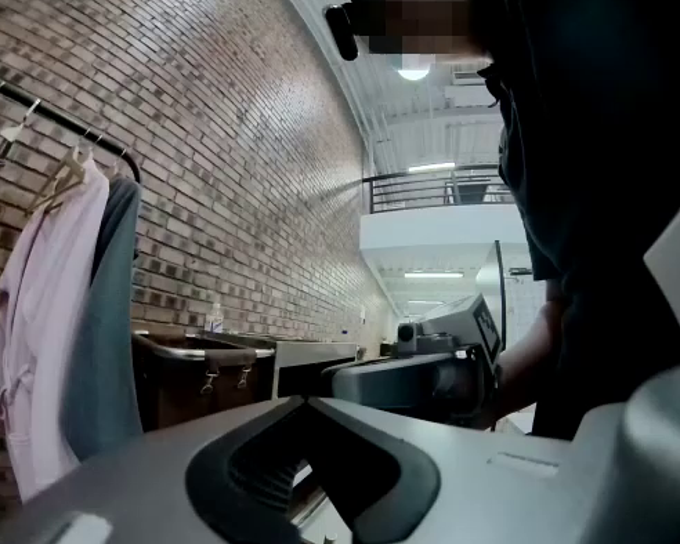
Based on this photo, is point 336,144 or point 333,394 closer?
point 333,394

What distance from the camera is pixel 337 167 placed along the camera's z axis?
2.60 meters

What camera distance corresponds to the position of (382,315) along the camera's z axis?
528.6 centimetres

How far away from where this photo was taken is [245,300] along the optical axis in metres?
1.04

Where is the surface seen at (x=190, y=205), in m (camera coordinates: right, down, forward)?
(-0.631, -0.311, 0.751)

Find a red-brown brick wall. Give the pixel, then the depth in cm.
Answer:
(237, 155), 102.0 cm

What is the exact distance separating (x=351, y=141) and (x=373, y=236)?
1714 millimetres

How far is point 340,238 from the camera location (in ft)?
8.31

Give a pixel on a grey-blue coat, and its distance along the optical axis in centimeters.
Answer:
[111,334], 18.7 centimeters

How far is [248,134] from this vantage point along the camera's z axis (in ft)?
3.62

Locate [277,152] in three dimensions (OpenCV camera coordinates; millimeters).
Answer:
(-425, -880, 1386)

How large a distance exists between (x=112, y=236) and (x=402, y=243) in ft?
10.59

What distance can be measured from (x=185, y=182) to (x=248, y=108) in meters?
0.77

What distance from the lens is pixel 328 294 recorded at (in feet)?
6.98

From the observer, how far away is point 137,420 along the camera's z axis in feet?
0.63

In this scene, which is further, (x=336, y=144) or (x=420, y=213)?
(x=420, y=213)

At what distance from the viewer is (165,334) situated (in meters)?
0.58

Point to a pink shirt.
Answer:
(33, 321)

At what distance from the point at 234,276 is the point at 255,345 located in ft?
1.71

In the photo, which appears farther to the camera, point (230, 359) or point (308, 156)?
point (308, 156)
